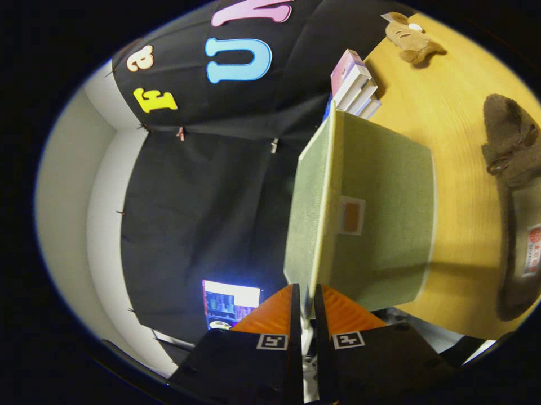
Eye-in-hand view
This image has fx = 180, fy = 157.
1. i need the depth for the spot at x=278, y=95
Its depth is about 81.4 cm.
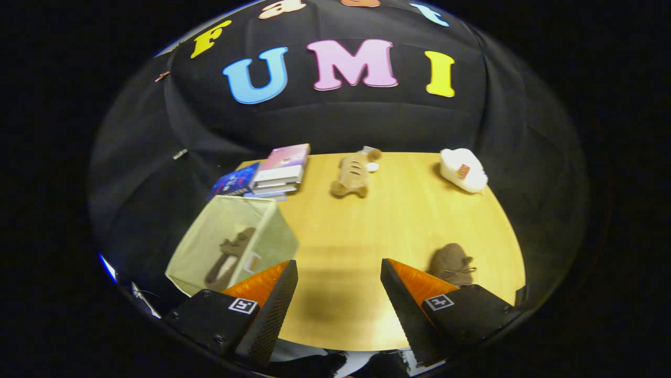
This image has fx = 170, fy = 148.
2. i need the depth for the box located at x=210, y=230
Its depth is about 32.9 cm.
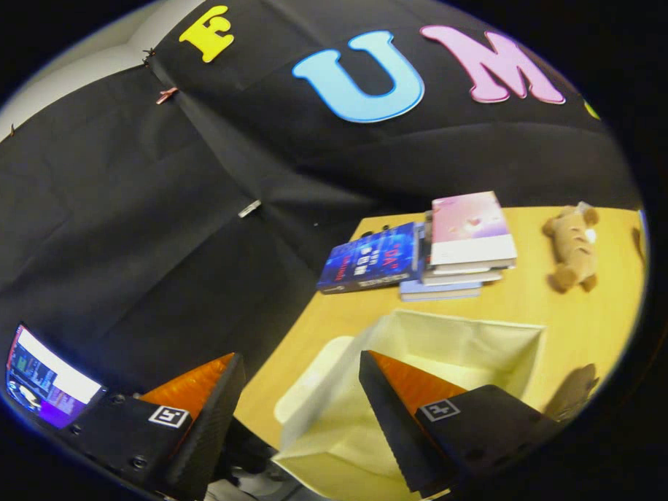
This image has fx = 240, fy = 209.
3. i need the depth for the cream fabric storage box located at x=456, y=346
Its depth is about 26.0 cm.
